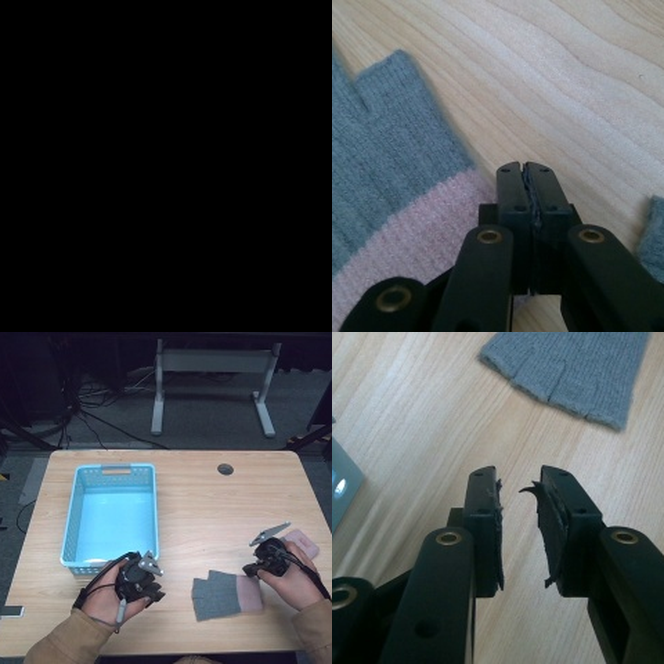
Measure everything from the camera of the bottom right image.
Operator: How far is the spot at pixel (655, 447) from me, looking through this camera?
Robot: 0.180 metres.
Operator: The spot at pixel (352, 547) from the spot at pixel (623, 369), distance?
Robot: 0.188 metres.
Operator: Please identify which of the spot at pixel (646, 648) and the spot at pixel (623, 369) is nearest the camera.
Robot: The spot at pixel (646, 648).
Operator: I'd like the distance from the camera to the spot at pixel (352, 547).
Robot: 0.149 metres.
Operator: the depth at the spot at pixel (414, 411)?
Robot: 0.168 metres.
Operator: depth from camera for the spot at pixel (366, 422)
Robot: 0.163 metres.
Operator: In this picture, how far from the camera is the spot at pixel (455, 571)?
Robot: 0.065 metres.
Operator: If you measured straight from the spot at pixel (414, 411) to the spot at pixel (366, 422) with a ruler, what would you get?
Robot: 0.027 metres.
